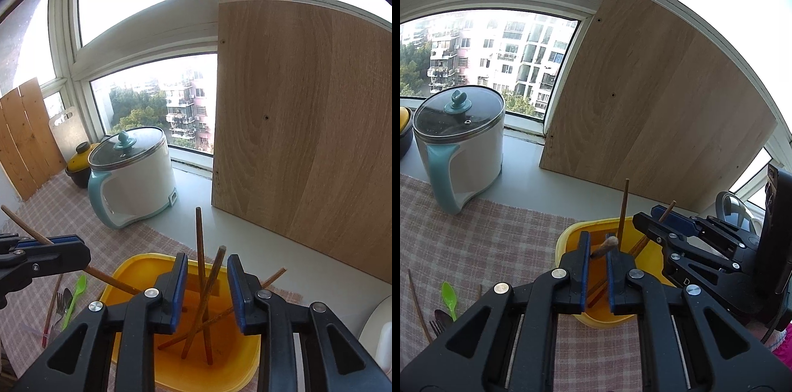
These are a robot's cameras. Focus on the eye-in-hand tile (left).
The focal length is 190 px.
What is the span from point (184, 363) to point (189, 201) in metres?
0.329

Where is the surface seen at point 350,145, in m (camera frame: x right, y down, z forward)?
(0.210, -0.075, 0.183)

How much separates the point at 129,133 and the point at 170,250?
0.275 m

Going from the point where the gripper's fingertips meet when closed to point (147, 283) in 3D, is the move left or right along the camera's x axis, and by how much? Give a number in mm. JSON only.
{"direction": "left", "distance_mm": 63}

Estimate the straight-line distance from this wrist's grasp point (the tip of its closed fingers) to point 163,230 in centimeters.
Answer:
25.5

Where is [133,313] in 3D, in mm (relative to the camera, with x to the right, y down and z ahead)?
(-26, 47, 62)

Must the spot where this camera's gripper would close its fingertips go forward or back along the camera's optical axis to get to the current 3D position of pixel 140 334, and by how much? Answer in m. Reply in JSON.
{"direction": "back", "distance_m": 0.075}

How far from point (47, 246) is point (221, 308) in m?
0.200

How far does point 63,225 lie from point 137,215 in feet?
0.803

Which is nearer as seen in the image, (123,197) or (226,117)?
(226,117)

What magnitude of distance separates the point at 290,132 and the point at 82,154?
544 millimetres

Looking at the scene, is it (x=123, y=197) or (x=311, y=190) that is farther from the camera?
(x=123, y=197)

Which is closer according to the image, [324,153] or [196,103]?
[324,153]

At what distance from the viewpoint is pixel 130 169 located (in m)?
0.308

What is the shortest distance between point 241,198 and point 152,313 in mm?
305

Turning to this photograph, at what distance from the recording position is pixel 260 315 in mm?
64

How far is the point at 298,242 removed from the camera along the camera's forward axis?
12.28 inches

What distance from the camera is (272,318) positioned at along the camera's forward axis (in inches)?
2.22

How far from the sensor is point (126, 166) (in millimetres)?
301

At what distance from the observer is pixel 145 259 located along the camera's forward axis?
0.171 m

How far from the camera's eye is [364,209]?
0.200 m

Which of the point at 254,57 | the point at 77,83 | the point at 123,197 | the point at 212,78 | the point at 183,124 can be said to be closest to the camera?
the point at 254,57

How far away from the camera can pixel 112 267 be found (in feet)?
1.020

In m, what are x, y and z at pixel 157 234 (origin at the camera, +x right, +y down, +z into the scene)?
(-0.078, 0.076, 0.360)

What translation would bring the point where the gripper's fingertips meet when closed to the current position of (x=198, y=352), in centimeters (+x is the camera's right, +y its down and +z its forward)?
(-0.7, 17.2, 6.6)

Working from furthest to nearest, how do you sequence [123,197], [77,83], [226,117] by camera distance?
[77,83]
[123,197]
[226,117]

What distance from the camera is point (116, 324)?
2.39 inches
